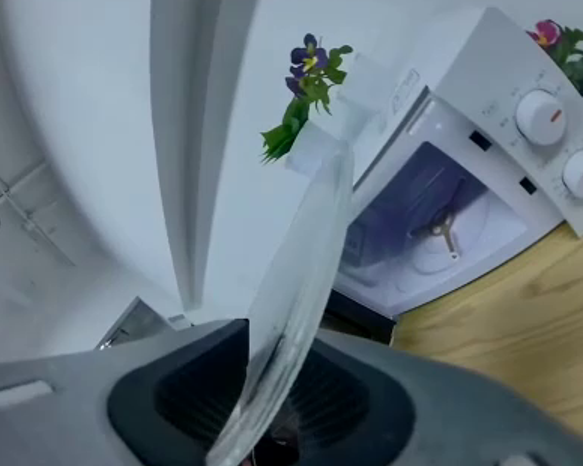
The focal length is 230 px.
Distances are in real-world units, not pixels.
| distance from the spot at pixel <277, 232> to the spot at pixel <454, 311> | 67.1 cm |
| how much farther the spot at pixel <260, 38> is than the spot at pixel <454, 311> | 6.7 cm |
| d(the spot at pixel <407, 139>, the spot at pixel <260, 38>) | 44.5 cm |
